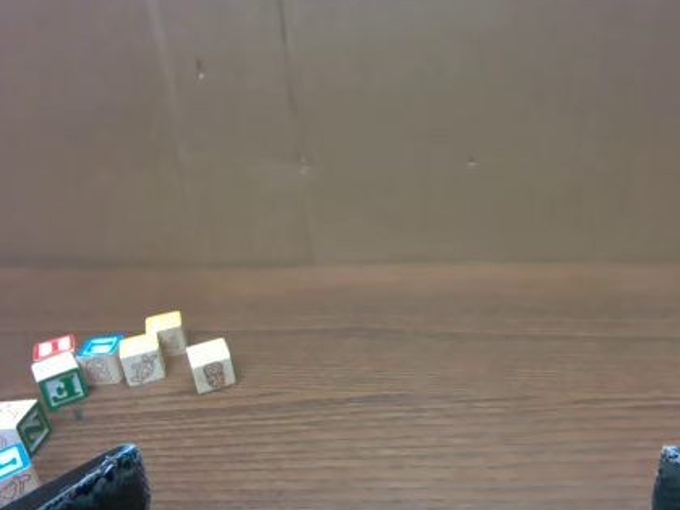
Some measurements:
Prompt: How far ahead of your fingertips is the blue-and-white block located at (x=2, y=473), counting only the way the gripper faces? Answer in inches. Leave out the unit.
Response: 6.5

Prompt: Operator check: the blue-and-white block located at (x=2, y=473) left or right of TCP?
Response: left

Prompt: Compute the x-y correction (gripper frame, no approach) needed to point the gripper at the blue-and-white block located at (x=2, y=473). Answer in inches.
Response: left by 9.4, down by 6.5

